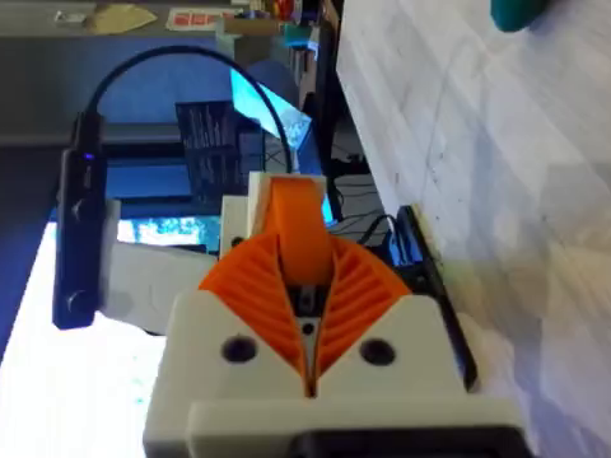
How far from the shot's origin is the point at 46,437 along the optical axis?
229.3cm

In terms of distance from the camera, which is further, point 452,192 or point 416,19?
point 416,19

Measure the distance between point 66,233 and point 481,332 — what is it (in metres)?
0.308

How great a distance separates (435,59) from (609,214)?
250 mm

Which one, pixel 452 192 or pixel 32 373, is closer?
pixel 452 192

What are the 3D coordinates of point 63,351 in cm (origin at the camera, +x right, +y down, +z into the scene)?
(-134.7, 68.3, 256.4)

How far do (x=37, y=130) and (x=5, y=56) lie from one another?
59.6 centimetres

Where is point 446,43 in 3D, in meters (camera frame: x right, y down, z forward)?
(0.124, -0.164, 0.411)

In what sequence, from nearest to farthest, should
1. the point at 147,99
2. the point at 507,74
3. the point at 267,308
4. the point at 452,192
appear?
the point at 267,308 → the point at 507,74 → the point at 452,192 → the point at 147,99

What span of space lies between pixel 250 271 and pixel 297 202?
0.117 ft

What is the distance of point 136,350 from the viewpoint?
263.6 centimetres

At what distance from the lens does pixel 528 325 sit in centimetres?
30.5

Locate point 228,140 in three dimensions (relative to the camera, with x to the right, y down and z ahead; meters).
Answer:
(-0.333, -0.383, 1.996)

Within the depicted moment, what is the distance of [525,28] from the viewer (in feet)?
0.981

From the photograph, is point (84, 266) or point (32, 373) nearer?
point (84, 266)

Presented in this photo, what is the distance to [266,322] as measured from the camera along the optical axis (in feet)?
0.405

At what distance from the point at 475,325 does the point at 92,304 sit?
11.29 inches

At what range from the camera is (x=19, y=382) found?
242.6 cm

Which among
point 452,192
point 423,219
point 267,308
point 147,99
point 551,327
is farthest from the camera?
point 147,99

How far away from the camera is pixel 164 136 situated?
3423mm

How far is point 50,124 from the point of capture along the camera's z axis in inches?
128.03

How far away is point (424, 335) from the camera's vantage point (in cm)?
12.0

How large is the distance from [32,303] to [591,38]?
304.8 cm
